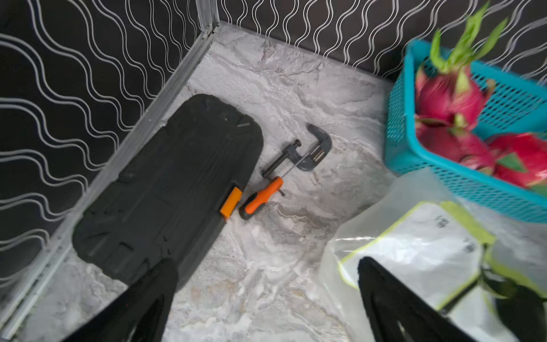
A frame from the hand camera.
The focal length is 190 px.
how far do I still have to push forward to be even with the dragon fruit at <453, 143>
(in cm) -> Estimated 23.7cm.
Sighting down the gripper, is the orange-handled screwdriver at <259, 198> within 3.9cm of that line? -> No
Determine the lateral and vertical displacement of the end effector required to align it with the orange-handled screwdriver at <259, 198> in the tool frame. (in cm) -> Shift 1.6cm left and 9.1cm down.
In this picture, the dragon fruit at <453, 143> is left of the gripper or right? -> From what I can see, right.
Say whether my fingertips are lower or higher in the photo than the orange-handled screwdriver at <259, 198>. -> The fingertips are lower in the photo.
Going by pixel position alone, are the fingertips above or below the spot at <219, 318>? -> In the 2D image, the fingertips are above the spot at <219, 318>.
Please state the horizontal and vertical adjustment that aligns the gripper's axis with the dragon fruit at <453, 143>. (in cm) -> Move 30.8cm right and 3.1cm down.
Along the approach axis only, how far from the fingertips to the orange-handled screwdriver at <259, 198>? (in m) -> 0.176m forward.
